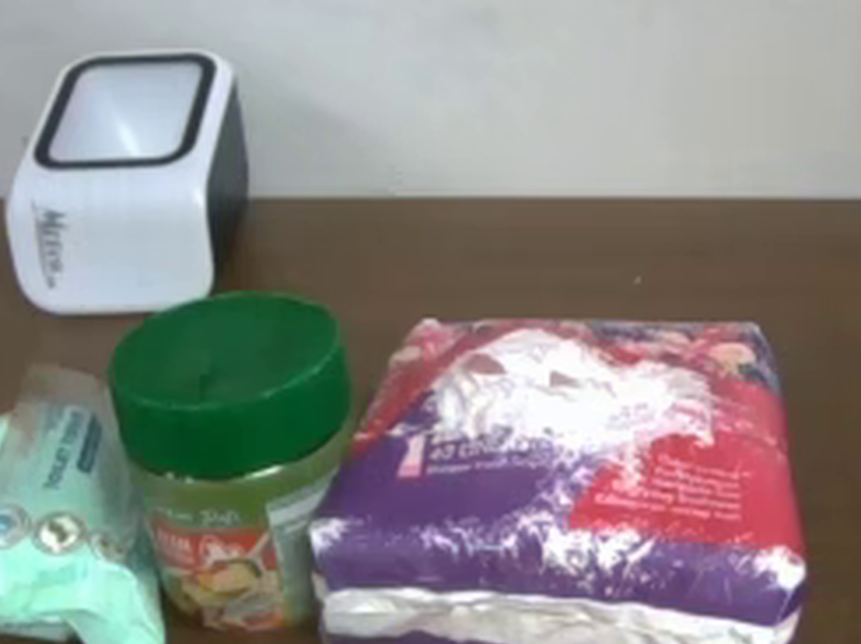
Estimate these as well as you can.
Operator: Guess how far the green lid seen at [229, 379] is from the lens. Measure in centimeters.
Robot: It's about 31.0cm away.
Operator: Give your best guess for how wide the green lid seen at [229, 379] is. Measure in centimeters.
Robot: Around 6.1cm across.
